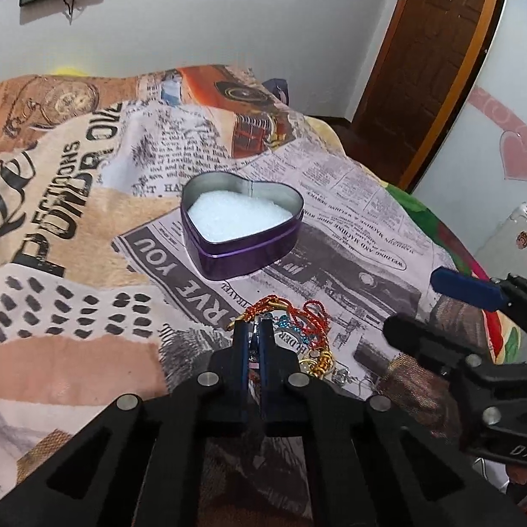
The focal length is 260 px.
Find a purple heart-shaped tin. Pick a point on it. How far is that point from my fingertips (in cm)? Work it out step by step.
Where the fingertips would meet: pixel (254, 330), depth ≈ 13.1 cm
Purple heart-shaped tin: pixel (243, 255), depth ≈ 18.1 cm
Forward = object depth - fingertip depth = 18.1 - 13.1 = 5.0 cm
Right of the fingertips ≈ -0.8 cm
Down from the fingertips ≈ -3.9 cm
Straight-line distance = √(forward² + right² + down²) = √(5.0² + (-0.8)² + (-3.9)²) = 6.4 cm
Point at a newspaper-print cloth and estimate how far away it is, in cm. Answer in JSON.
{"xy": [68, 296], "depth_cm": 13.1}
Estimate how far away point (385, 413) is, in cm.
6.1
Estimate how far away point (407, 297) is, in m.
0.185
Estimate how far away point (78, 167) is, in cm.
22.9
